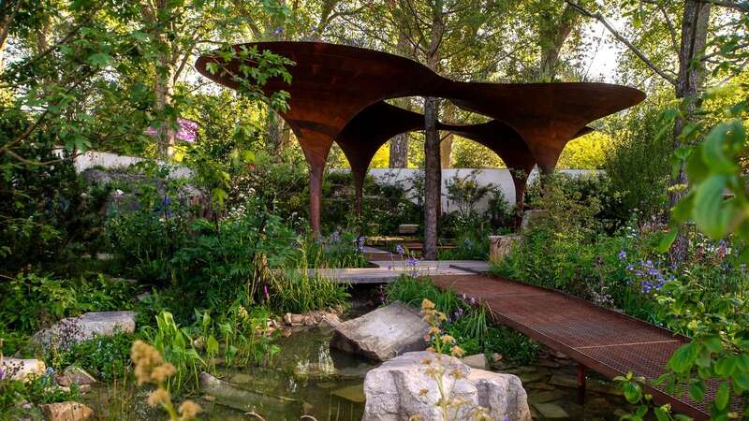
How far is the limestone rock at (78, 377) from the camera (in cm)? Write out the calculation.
Edges: (56, 378), (94, 378)
Actual size ≈ 28.2 cm
Size in pixels = 94 - 56 = 38 px
Focal length ≈ 540 px
Distance = focal length * actual size / size in pixels = 540 * 28.2 / 38 = 400.7 cm
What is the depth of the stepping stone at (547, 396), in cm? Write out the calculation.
Edges: (528, 397), (562, 395)
Actual size ≈ 25.5 cm
Size in pixels = sqrt((562 - 528)^2 + (397 - 395)^2) = 34 px
Distance = focal length * actual size / size in pixels = 540 * 25.5 / 34 = 405.0 cm
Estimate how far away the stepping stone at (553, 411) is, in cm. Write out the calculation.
Edges: (532, 405), (569, 416)
Actual size ≈ 27.0 cm
Size in pixels = sqrt((569 - 532)^2 + (416 - 405)^2) = 39 px
Distance = focal length * actual size / size in pixels = 540 * 27.0 / 39 = 373.8 cm
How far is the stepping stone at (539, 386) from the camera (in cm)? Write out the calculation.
Edges: (524, 385), (553, 386)
Actual size ≈ 22.9 cm
Size in pixels = sqrt((553 - 524)^2 + (386 - 385)^2) = 29 px
Distance = focal length * actual size / size in pixels = 540 * 22.9 / 29 = 426.4 cm
